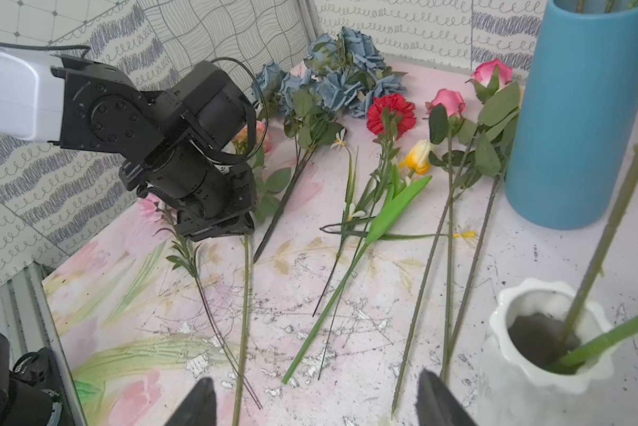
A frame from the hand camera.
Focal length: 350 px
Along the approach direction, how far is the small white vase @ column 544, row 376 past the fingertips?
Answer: 4.4 centimetres
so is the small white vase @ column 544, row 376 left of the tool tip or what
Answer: no
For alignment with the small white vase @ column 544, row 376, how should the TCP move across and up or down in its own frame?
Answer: right 10.2 centimetres, down 5.0 centimetres
